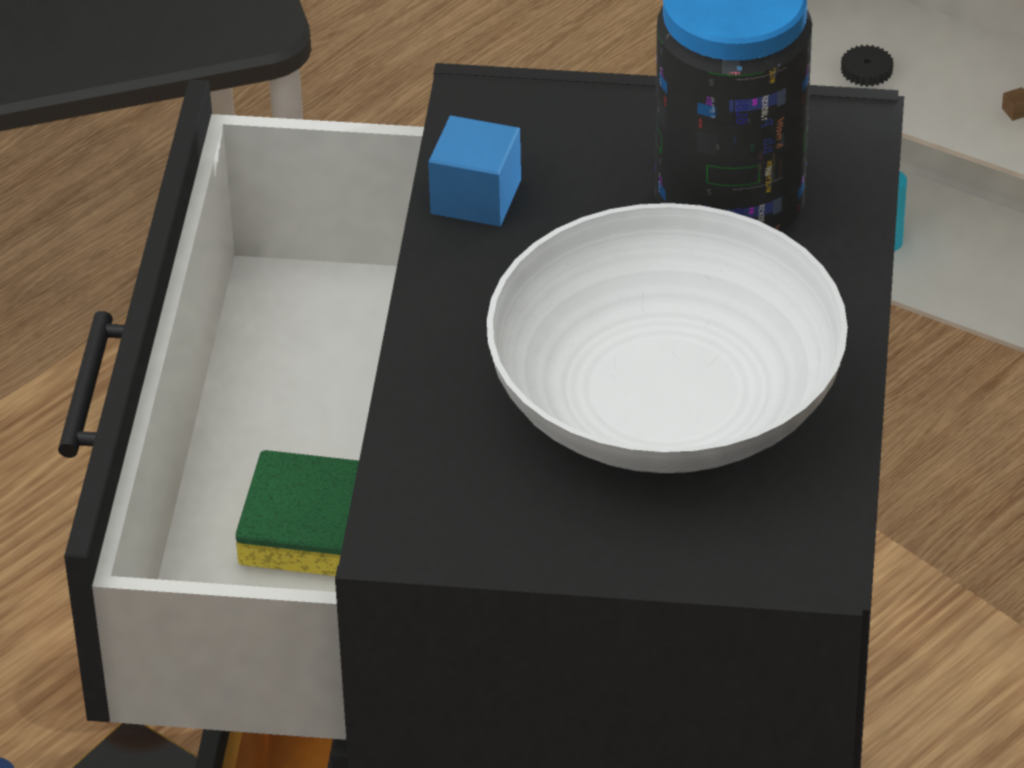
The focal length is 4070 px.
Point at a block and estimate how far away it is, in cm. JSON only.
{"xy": [475, 170], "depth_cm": 218.7}
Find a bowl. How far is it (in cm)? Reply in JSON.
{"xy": [666, 336], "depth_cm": 214.2}
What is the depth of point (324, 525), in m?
2.210
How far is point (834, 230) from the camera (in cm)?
220.5
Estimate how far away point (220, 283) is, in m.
2.358
